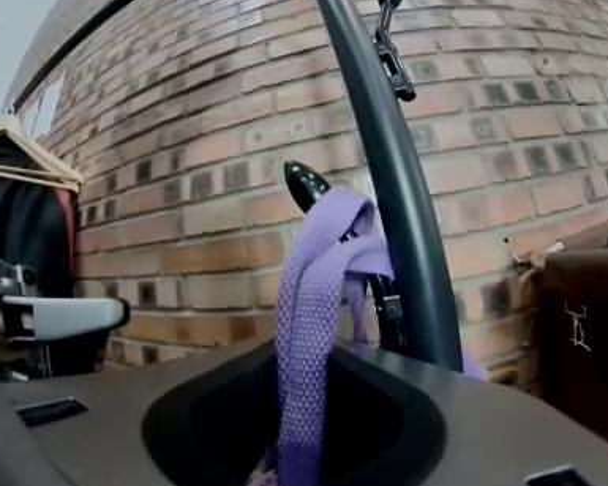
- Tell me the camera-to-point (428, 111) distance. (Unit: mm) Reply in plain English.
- Looking through the camera, point (428, 111) is about 311 mm away.
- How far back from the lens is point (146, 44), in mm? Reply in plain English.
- From the lens, point (146, 44) is about 456 mm away.
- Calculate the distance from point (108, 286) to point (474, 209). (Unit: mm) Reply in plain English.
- Measured in 3D, the distance from point (108, 286) to point (474, 209) is 693 mm.
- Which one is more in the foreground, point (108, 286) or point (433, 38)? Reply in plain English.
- Out of point (108, 286) and point (433, 38), closest to the camera is point (433, 38).
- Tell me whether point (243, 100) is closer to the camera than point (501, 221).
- nope
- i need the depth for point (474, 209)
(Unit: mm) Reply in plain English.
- From where the picture was taken, point (474, 209) is about 297 mm away.
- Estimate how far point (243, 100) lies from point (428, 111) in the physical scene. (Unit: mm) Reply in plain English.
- Point (243, 100) lies at a distance from point (428, 111) of about 318 mm.
